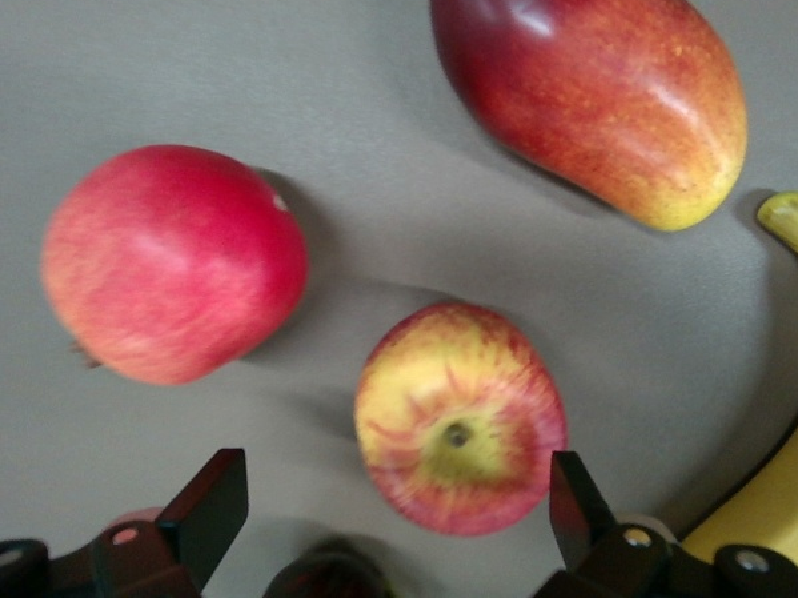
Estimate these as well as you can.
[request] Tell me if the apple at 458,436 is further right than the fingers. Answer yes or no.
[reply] Yes
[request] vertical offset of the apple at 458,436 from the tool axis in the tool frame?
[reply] Up: 1.5cm
